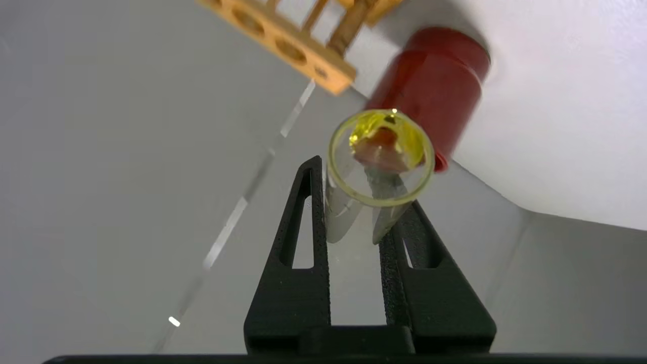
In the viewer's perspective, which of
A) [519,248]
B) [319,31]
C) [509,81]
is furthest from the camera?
[519,248]

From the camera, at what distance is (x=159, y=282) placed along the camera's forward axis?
15.22 inches

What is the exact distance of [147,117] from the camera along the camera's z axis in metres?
0.368

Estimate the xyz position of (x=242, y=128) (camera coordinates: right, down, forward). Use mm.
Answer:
(-95, -62, 399)

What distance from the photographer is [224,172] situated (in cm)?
39.7

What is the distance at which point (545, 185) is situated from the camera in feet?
1.318

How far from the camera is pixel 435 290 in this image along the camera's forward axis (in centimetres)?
7.5

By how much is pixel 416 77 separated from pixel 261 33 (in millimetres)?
112

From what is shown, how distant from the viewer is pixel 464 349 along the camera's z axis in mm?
67

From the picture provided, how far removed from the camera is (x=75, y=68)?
0.345 meters

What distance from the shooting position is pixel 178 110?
377 millimetres

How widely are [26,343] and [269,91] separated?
0.391 meters

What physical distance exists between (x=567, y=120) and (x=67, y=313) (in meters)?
0.535

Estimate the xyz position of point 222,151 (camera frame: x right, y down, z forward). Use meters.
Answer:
(-0.119, -0.033, 0.394)

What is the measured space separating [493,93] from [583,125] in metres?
0.073

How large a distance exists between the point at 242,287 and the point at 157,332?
11.1 centimetres

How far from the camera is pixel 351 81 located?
19.9 centimetres

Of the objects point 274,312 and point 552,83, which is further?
point 552,83

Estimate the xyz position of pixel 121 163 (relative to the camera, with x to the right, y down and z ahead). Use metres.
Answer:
(-0.225, -0.019, 0.365)

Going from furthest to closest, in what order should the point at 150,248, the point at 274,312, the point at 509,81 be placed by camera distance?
the point at 150,248, the point at 509,81, the point at 274,312

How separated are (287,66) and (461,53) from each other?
232mm

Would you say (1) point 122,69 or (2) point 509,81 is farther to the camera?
(1) point 122,69

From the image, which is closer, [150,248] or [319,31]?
[319,31]
